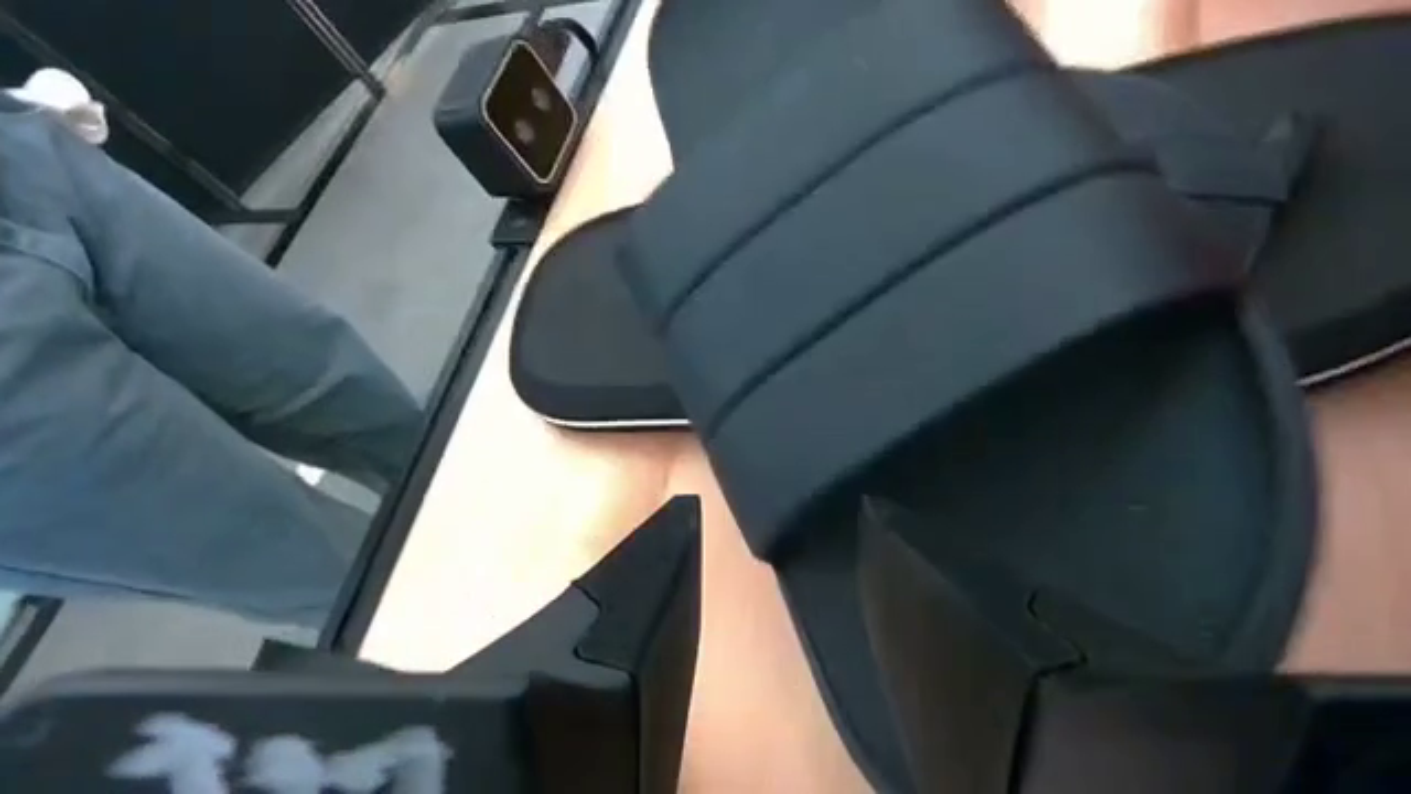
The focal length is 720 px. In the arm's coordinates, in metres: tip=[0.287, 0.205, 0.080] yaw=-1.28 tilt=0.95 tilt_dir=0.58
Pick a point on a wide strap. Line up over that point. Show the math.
Wide strap: at (918, 228)
Where the gripper would land: (787, 533)
Gap right in the image ≈ 0.028 m
Gap up in the image ≈ 0.037 m
Image right, in the arm's axes = (cos(yaw), sin(yaw)) = (cos(-1.28), sin(-1.28)) = (0.287, -0.958)
Image up, in the arm's axes = (-sin(yaw), cos(yaw)) = (0.958, 0.287)
Move = gap right * image right + gap up * image up = 0.028 * (0.287, -0.958) + 0.037 * (0.958, 0.287) = (0.043, -0.016) m
New position = tip + move = (0.287, 0.205) + (0.043, -0.016) = (0.330, 0.189) m
Distance to move = sqrt(0.043^2 + (-0.016)^2) = 0.046 m
Lined up before the move (within 0.02 m)? 0.046 >= 0.02, so no
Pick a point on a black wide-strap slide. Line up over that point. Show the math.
Black wide-strap slide: at (993, 356)
Where the gripper would land: (787, 533)
Gap right in the image ≈ 0.034 m
Gap up in the image ≈ 0.017 m
Image right, in the arm's axes = (cos(yaw), sin(yaw)) = (cos(-1.28), sin(-1.28)) = (0.287, -0.958)
Image up, in the arm's axes = (-sin(yaw), cos(yaw)) = (0.958, 0.287)
Move = gap right * image right + gap up * image up = 0.034 * (0.287, -0.958) + 0.017 * (0.958, 0.287) = (0.026, -0.028) m
New position = tip + move = (0.287, 0.205) + (0.026, -0.028) = (0.313, 0.177) m
Distance to move = sqrt(0.026^2 + (-0.028)^2) = 0.038 m
Lined up before the move (within 0.02 m)? 0.038 >= 0.02, so no
